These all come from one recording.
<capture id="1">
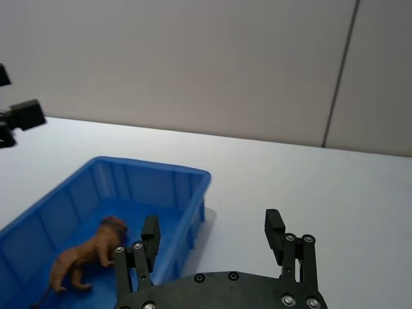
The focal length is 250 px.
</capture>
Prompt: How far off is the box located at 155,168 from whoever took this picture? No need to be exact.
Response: 0.34 m, roughly.

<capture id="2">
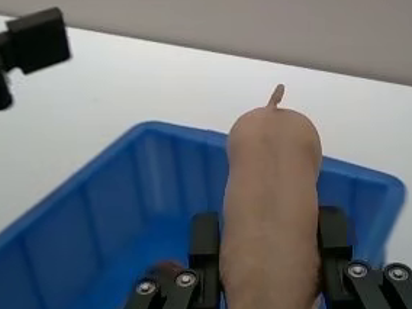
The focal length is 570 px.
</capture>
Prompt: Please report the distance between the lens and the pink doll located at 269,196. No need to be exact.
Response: Roughly 0.16 m from the viewpoint.

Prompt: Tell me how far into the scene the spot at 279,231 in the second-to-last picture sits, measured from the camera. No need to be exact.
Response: Its depth is about 0.15 m.

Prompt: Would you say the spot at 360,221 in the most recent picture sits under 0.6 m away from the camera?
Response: yes

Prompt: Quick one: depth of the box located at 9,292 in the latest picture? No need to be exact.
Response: 0.31 m.

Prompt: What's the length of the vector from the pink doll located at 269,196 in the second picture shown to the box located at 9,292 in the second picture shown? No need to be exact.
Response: My estimate is 0.20 m.

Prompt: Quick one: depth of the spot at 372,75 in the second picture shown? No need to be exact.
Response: It's about 0.56 m away.

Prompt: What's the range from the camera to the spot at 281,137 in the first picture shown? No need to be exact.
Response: It's roughly 0.55 m from the lens.

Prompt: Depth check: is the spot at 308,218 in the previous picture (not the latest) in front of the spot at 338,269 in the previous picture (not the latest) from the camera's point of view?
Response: no

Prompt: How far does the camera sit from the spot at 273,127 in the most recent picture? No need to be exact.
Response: The spot at 273,127 in the most recent picture sits about 0.17 m away.

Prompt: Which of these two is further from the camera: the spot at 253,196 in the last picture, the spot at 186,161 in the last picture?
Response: The spot at 186,161 in the last picture sits farther back.

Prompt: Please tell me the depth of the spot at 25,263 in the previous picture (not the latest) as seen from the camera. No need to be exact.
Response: The camera is 0.27 m from the spot at 25,263 in the previous picture (not the latest).

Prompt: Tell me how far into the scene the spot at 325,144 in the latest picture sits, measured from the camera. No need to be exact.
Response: About 0.47 m.

